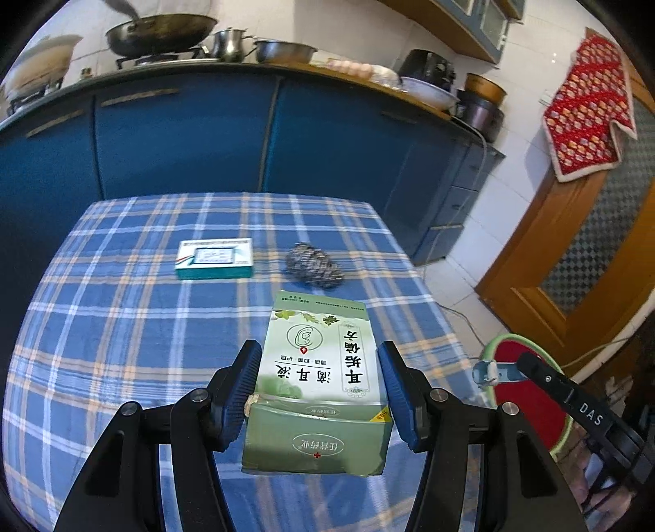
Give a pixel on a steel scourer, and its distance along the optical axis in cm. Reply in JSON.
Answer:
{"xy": [312, 264], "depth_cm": 27.6}

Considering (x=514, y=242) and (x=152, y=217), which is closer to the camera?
(x=152, y=217)

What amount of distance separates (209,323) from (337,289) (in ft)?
0.494

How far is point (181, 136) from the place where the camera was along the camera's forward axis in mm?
387

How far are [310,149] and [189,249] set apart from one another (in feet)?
1.401

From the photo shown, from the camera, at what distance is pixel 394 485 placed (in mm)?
152

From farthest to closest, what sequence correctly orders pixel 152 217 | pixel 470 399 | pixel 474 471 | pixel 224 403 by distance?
1. pixel 152 217
2. pixel 470 399
3. pixel 474 471
4. pixel 224 403

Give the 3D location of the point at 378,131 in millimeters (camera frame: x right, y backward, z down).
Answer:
(156, -612, -413)

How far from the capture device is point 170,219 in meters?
0.330

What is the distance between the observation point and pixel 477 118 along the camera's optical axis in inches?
32.92

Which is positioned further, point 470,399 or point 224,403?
point 470,399

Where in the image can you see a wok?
(160, 30)

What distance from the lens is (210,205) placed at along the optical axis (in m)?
0.378

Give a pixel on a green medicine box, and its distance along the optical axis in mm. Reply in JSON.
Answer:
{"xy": [323, 368], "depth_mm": 103}

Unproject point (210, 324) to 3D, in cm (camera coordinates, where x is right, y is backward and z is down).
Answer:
(-11.0, -23.0, 4.4)

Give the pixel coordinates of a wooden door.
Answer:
[593,254]

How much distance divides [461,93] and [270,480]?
1450mm

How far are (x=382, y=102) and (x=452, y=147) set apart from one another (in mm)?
439

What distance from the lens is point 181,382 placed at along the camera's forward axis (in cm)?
18.2

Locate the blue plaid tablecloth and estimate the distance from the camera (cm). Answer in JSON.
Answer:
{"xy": [122, 327], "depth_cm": 19.6}

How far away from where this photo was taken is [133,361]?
178mm

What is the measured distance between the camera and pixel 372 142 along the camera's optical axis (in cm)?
62.9
